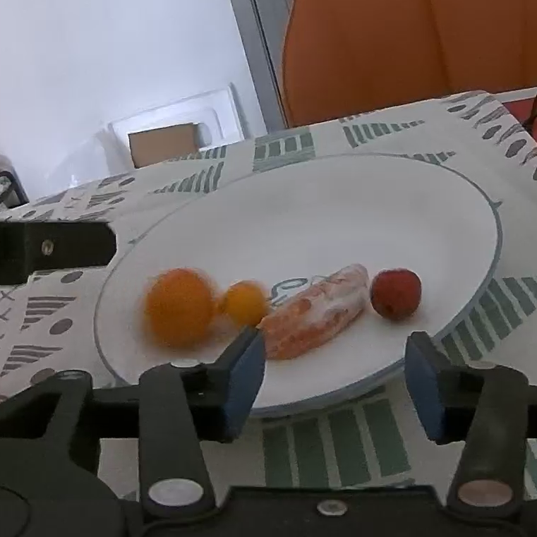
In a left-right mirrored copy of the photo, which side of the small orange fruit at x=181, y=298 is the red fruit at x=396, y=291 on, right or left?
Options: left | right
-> left
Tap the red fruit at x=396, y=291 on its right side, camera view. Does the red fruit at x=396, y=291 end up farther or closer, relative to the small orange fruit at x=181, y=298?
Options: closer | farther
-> closer
